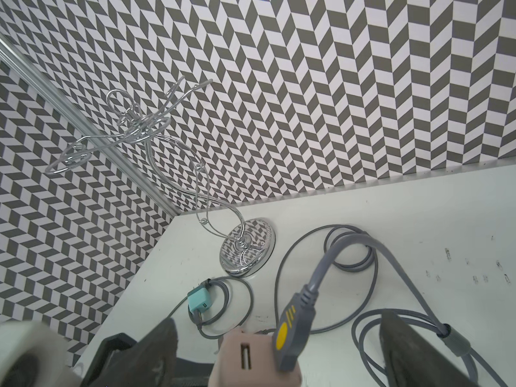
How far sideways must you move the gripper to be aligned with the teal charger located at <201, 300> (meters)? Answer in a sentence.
The side offset from the fingertips to the teal charger located at <201, 300> works out to 0.120 m to the left.
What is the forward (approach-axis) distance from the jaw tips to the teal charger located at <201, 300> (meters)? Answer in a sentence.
Ignoring sideways offset, the teal charger located at <201, 300> is ahead of the fingertips along the approach axis by 0.245 m.
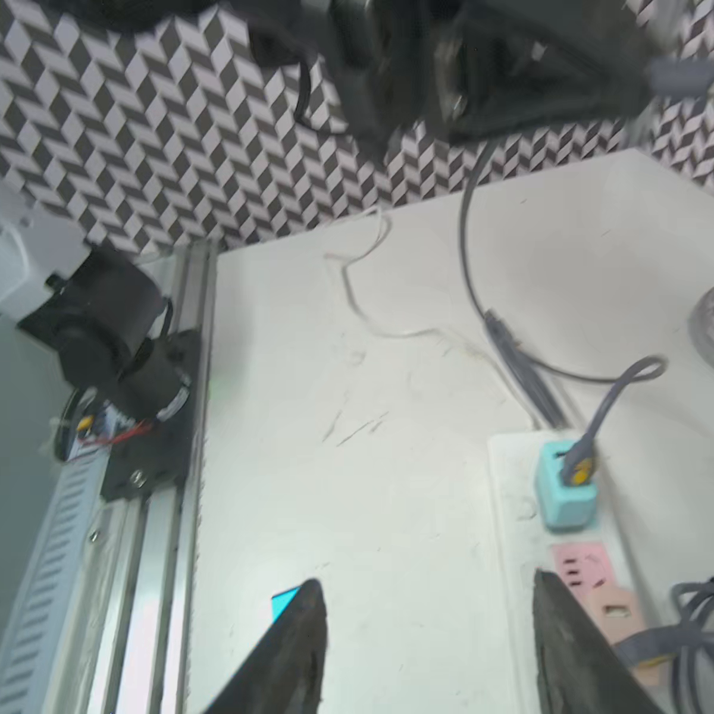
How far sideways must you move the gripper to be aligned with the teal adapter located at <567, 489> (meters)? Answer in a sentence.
The side offset from the fingertips to the teal adapter located at <567, 489> works out to 0.103 m to the right.
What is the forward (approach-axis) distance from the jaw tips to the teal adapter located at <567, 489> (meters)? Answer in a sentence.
Ignoring sideways offset, the teal adapter located at <567, 489> is ahead of the fingertips along the approach axis by 0.128 m.
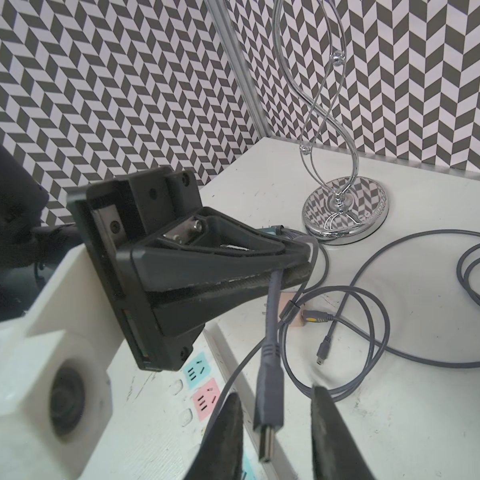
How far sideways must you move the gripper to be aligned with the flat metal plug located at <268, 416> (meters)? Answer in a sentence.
The side offset from the fingertips to the flat metal plug located at <268, 416> works out to 0.004 m to the right.
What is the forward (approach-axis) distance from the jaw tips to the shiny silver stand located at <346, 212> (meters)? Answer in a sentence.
Ignoring sideways offset, the shiny silver stand located at <346, 212> is ahead of the fingertips along the approach axis by 0.361 m.
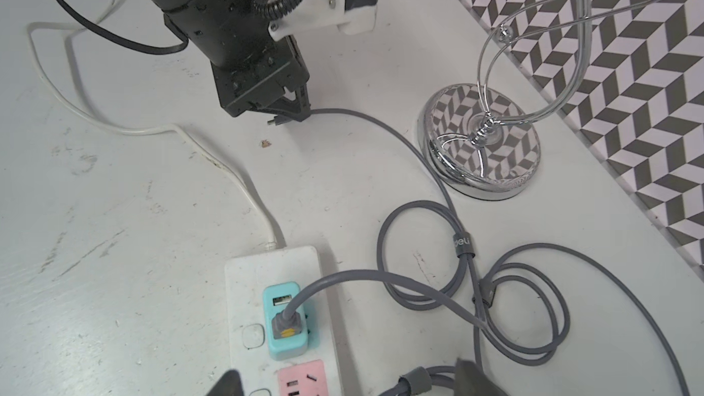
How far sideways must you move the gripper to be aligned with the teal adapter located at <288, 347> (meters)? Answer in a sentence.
The side offset from the fingertips to the teal adapter located at <288, 347> works out to 0.025 m to the left.
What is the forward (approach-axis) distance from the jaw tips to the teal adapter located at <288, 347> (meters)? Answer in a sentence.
Ignoring sideways offset, the teal adapter located at <288, 347> is ahead of the fingertips along the approach axis by 0.102 m.
